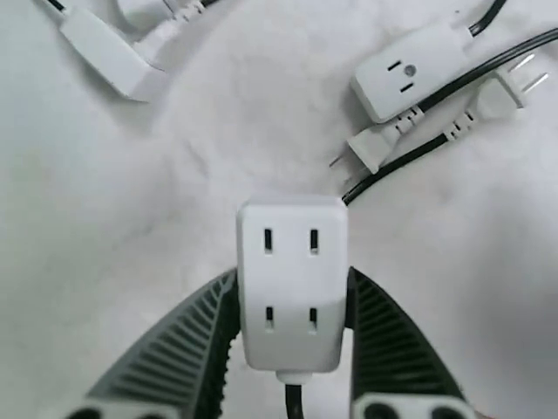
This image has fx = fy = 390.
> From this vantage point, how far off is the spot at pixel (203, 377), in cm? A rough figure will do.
8 cm
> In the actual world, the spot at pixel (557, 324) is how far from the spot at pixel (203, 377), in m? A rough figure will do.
0.23 m
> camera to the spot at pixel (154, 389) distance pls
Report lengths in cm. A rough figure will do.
8 cm
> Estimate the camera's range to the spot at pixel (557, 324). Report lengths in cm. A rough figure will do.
22 cm
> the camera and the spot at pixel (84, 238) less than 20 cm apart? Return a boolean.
false
